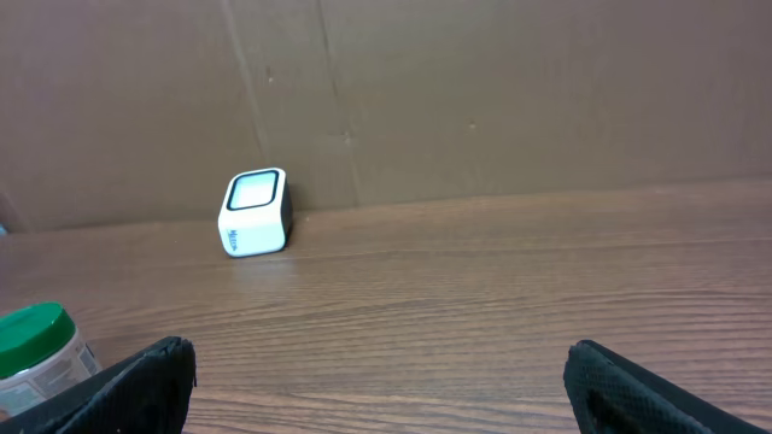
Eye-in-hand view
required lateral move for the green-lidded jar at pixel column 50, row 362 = left
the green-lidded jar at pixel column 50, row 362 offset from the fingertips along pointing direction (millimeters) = 166
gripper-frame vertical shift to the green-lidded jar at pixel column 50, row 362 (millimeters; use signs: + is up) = -171
